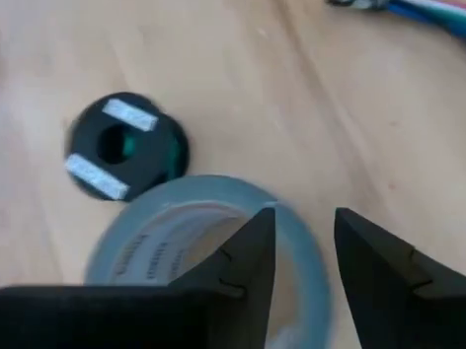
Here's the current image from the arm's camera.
Is the grey tape roll on the left or right of the gripper as seen in the photo?
left
Is the spool at 126,156 on the left or right of the gripper as seen in the photo?
left
If the end effector travels 10 centimeters straight along where it's pointed, does it stop short of the spool at 126,156?
no
Distance from the jaw tips to the grey tape roll along the approach axis in cm?
3 centimeters
